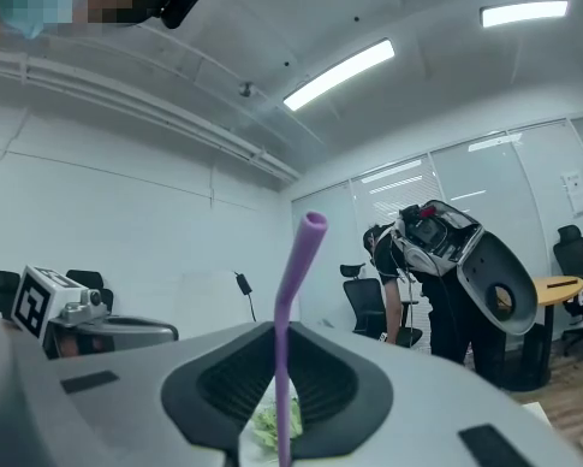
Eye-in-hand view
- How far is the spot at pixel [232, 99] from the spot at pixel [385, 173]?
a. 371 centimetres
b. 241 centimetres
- b
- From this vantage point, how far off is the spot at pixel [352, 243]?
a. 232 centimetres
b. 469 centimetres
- a
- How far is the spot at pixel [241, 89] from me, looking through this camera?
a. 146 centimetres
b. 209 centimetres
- a
